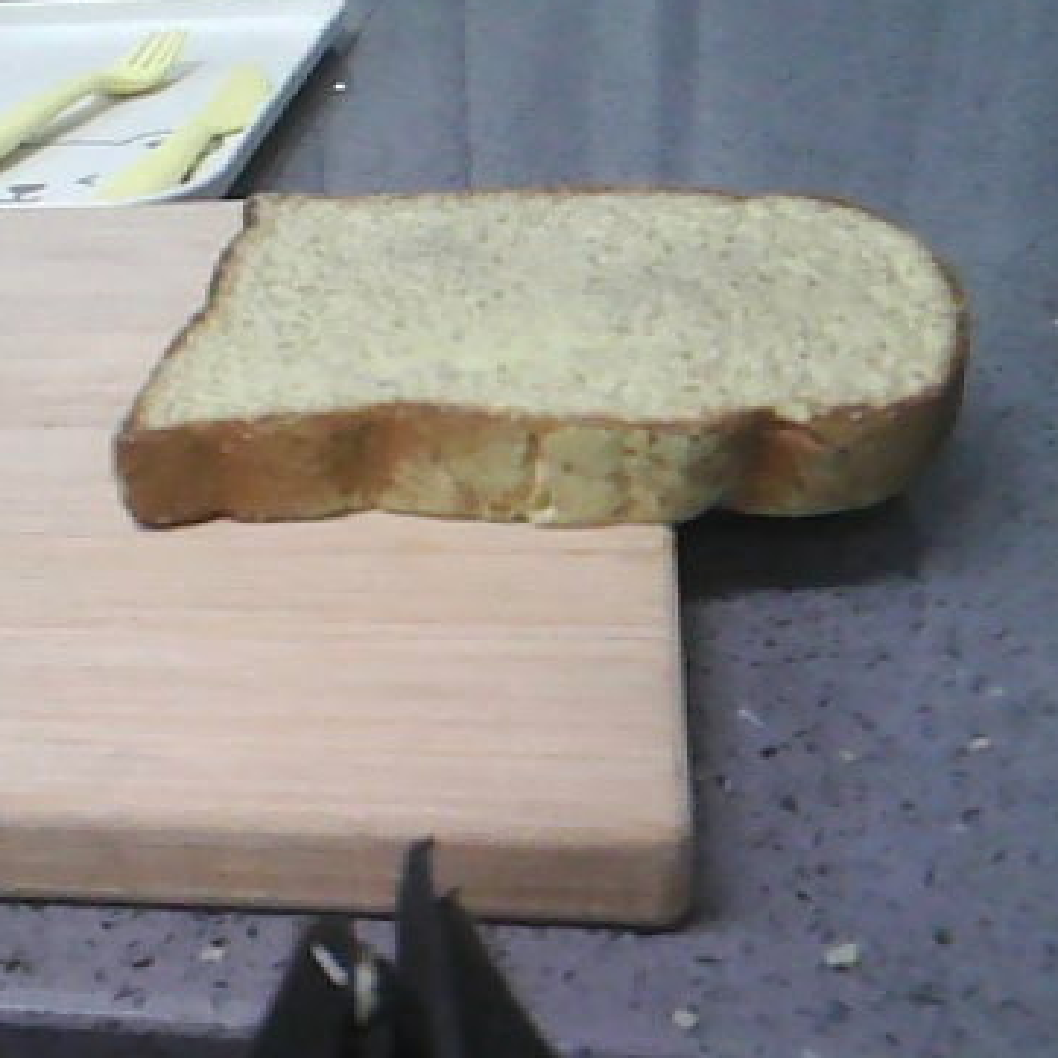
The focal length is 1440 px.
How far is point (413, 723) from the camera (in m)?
0.198
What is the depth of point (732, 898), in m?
0.187
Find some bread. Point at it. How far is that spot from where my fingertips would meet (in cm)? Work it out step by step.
Where the fingertips would meet: pixel (398, 1024), depth ≈ 11.7 cm
Bread: pixel (562, 346), depth ≈ 25.5 cm
Ahead = object depth − fingertip depth = 25.5 − 11.7 = 13.8 cm
Right of the fingertips ≈ 3.2 cm
Down from the fingertips ≈ -8.2 cm
Total distance = √(ahead² + right² + down²) = √(13.8² + 3.2² + (-8.2)²) = 16.4 cm
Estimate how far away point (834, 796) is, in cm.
20.2
